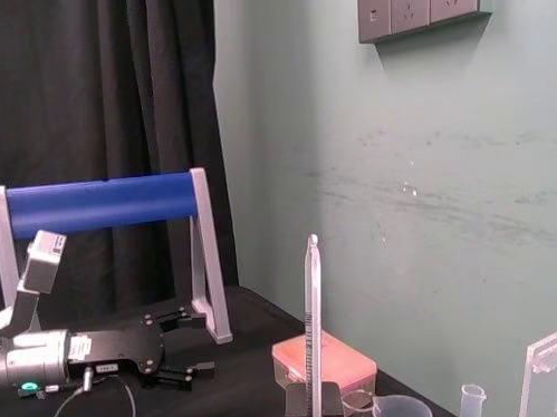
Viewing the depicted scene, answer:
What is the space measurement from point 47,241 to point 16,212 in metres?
0.263

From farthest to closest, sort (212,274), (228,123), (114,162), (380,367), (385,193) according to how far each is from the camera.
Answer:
(228,123)
(114,162)
(380,367)
(385,193)
(212,274)

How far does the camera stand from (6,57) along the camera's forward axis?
1.159 meters

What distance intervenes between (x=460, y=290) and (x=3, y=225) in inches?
29.00

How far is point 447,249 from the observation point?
2.629ft

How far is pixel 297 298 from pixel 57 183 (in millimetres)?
752

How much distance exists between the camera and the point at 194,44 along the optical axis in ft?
3.312

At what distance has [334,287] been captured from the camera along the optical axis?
1131 millimetres

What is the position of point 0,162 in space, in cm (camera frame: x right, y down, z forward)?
(-74.5, -12.3, 119.1)

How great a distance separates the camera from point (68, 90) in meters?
1.185

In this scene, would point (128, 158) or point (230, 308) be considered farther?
point (128, 158)

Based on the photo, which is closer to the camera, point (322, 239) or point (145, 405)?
point (145, 405)

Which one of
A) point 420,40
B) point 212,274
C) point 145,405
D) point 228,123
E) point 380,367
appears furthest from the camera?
point 228,123

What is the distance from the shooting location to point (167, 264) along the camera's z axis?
4.026 feet

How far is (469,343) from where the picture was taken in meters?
0.786

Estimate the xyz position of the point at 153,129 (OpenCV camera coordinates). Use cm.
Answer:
(-30.6, -19.2, 109.6)

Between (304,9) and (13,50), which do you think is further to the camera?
(13,50)

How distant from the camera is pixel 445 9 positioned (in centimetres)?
69.6

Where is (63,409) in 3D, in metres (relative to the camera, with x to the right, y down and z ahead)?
(-0.277, 0.259, 0.549)

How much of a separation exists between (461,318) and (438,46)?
486 millimetres

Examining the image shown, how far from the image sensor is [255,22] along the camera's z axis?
1.263 meters

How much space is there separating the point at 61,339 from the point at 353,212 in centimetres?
71.2

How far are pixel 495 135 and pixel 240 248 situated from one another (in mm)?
1049
